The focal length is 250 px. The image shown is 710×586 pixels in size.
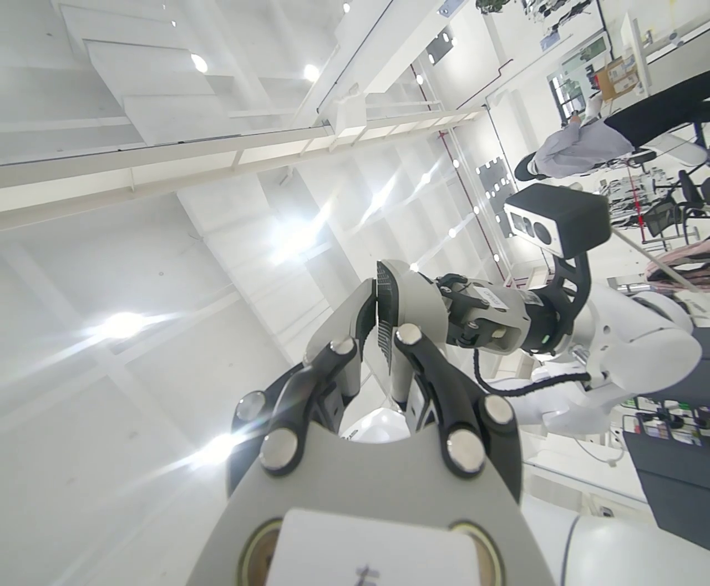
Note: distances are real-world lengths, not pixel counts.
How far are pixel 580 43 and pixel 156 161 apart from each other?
6446 millimetres

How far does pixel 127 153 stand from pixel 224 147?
0.65m

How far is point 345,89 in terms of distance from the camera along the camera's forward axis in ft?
9.37

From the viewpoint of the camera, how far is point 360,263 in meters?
3.70

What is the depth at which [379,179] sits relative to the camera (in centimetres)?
447.8

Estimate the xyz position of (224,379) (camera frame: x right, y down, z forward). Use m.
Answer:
(-1.461, 1.019, 2.379)

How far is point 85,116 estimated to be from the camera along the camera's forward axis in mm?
2164

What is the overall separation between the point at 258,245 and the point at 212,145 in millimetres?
982

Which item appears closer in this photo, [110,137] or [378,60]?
[110,137]

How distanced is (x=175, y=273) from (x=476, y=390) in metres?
2.96

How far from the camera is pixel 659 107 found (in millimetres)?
1489

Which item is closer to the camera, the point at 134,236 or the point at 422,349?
the point at 422,349

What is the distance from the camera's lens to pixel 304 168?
11.119 ft

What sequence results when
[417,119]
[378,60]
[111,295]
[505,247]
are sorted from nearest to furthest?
[111,295], [378,60], [417,119], [505,247]

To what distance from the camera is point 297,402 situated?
7.2 centimetres

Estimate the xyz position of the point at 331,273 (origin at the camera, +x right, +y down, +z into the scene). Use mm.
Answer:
(-628, -12, 3522)

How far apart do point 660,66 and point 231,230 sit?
15.539ft

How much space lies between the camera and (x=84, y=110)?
2.18m

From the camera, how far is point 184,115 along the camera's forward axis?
2.18 meters

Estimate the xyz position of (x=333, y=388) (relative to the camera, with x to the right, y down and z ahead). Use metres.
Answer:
(-0.015, 0.040, 0.087)

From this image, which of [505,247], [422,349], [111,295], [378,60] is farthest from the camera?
[505,247]

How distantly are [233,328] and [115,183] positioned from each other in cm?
149.3
